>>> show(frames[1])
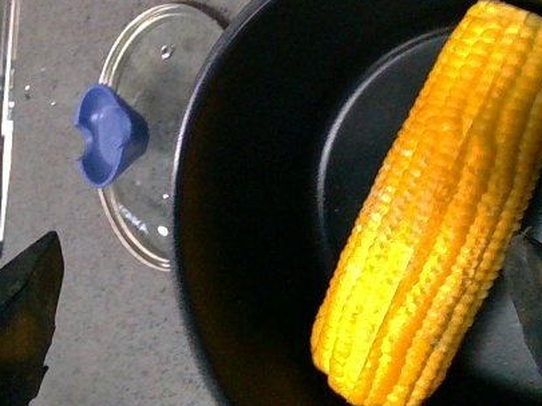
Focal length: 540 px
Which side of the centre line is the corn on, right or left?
right
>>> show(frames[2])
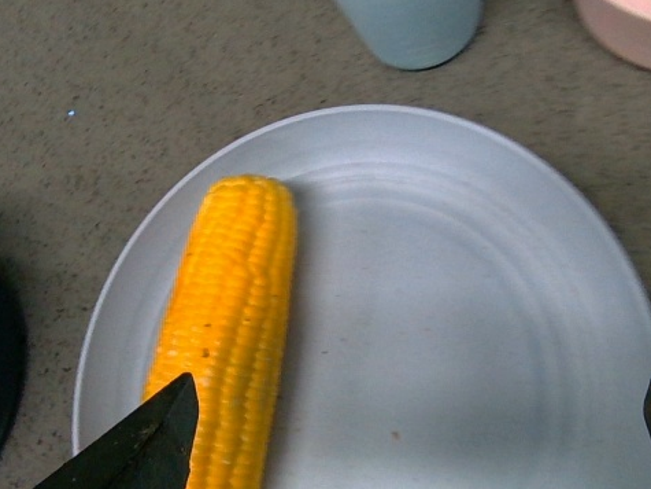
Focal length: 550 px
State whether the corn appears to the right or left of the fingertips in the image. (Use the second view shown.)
left
